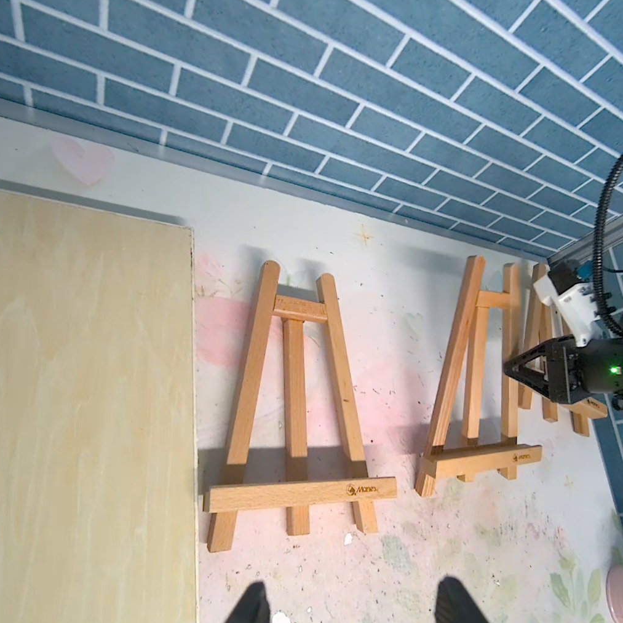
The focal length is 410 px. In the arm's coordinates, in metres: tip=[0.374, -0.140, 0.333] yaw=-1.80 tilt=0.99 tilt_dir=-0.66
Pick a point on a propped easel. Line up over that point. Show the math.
Propped easel: at (234, 497)
Spot straight below the gripper: (151, 549)
Error right in the picture ≈ 0.055 m
Error up in the picture ≈ 0.038 m
Picture right, in the arm's axes = (cos(yaw), sin(yaw)) = (cos(-1.80), sin(-1.80)) = (-0.227, -0.974)
Picture up, in the arm's axes = (-sin(yaw), cos(yaw)) = (0.974, -0.227)
Move = error right · picture right + error up · picture up = 0.055 · (-0.227, -0.974) + 0.038 · (0.974, -0.227) = (0.025, -0.062) m
Goal = tip + move = (0.374, -0.140) + (0.025, -0.062) = (0.399, -0.202) m
Length of the move = √(0.025² + (-0.062)²) = 0.067 m
Already lined up (within 0.02 m)? 0.067 ≥ 0.02, so no
